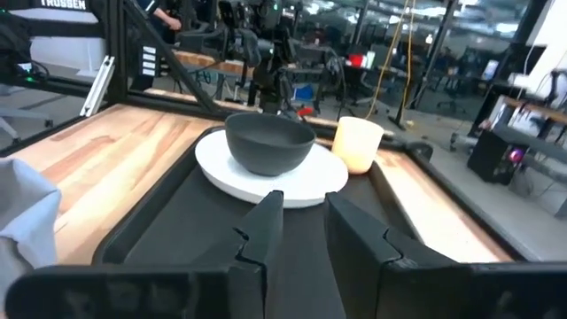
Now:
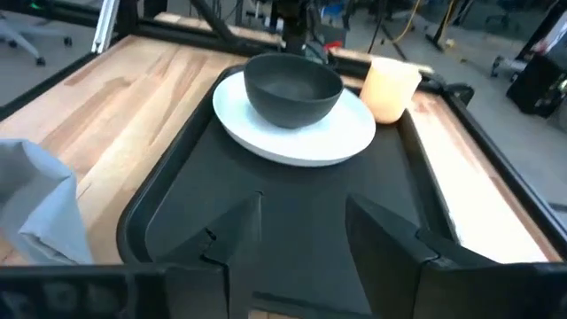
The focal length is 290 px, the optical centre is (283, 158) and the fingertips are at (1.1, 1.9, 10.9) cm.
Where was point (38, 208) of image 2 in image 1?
[20, 216]
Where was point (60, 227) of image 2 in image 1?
[39, 237]
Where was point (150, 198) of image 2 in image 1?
[128, 233]
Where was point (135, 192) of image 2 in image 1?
[112, 228]
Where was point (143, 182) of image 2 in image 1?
[122, 218]
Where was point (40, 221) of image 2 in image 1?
[22, 226]
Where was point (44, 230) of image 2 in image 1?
[24, 236]
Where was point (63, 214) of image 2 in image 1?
[43, 226]
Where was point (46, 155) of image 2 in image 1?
[34, 172]
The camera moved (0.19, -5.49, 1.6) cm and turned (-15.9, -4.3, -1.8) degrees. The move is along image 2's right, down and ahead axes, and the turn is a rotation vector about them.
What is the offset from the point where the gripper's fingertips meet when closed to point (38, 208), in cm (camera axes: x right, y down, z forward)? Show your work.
Match in image 1: (20, 216)
Lens distortion: small
With the camera's turn undone = (20, 216) rotated by (15.9, 4.3, 1.8) degrees = (60, 126)
Parallax in y = 126 - 208 = -82 px
Pixels from centre = 126 - 158 = -32 px
Depth = (focal length * move down - pixels from centre * move ahead) / parallax = (290 * (-5.49) - (-32) * 1.6) / (-82) = (-1592.1 - (-51.2)) / (-82) = -1540.9 / (-82) = 18.8 cm
Right of the camera ≈ -16.1 cm
Down from the camera ≈ 3.3 cm
Offset = (right, down, depth) - fingertips = (-16.1, 3.3, 18.8) - (1.1, 1.9, 10.9) = (-17.2, 1.4, 7.9) cm
Between the fingers? no
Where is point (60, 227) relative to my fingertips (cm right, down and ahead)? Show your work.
Match in image 1: (39, 237)
Lens distortion: small
With the camera's turn undone = (39, 237) rotated by (15.9, 4.3, 1.8) degrees = (80, 146)
Parallax in y = 146 - 227 = -81 px
Pixels from centre = 146 - 158 = -12 px
Depth = (focal length * move down - pixels from centre * move ahead) / parallax = (290 * (-5.49) - (-12) * 1.6) / (-81) = (-1592.1 - (-19.2)) / (-81) = -1572.9 / (-81) = 19.4 cm
Right of the camera ≈ -15.1 cm
Down from the camera ≈ 4.7 cm
Offset = (right, down, depth) - fingertips = (-15.1, 4.7, 19.4) - (1.1, 1.9, 10.9) = (-16.2, 2.8, 8.5) cm
Between the fingers? no
